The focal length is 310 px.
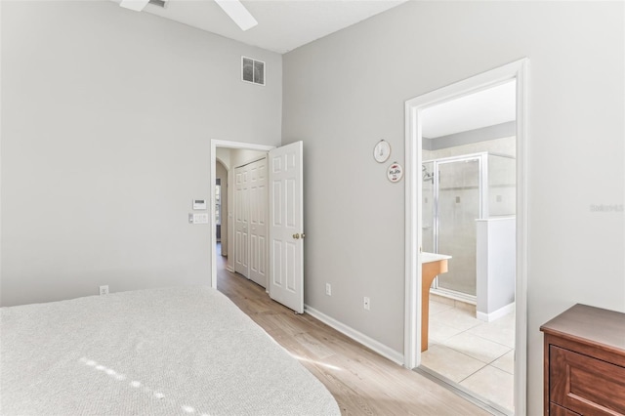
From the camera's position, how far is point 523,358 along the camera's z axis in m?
1.79

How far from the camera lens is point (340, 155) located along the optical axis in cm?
315

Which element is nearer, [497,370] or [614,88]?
[614,88]

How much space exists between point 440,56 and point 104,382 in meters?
2.66

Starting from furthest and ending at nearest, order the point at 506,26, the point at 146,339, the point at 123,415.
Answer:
the point at 506,26, the point at 146,339, the point at 123,415

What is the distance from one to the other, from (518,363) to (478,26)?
213cm

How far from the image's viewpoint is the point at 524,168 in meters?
1.79

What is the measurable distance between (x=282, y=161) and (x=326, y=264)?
4.40 ft

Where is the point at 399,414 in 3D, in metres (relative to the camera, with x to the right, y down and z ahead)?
(0.54, 1.28, 1.91)

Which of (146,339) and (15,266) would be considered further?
(15,266)

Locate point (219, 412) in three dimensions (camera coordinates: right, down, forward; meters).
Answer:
(-0.27, 0.59, 0.88)

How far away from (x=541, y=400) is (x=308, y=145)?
2.93m

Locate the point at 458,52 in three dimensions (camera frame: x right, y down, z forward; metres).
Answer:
(1.02, -1.08, 2.14)

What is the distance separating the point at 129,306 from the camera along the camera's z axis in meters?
1.85

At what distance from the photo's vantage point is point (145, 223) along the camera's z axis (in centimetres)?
311

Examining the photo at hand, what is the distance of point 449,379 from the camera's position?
229 centimetres

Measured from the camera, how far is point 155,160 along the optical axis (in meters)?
3.15

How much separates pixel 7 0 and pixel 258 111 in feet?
7.54

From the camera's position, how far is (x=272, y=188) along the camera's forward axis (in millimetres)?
3980

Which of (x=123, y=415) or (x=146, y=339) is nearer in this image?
(x=123, y=415)

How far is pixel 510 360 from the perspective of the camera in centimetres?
260

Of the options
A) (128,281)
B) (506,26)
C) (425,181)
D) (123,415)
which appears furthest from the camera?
(425,181)

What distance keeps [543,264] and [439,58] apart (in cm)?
155
